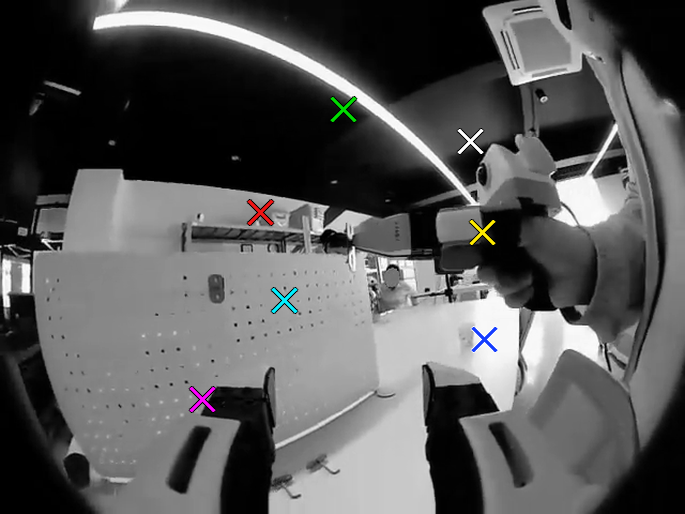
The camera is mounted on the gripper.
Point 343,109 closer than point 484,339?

no

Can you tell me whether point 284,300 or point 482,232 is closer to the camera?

point 482,232

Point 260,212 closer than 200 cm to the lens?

no

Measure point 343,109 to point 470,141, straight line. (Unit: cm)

216.1 cm

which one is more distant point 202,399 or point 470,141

point 470,141

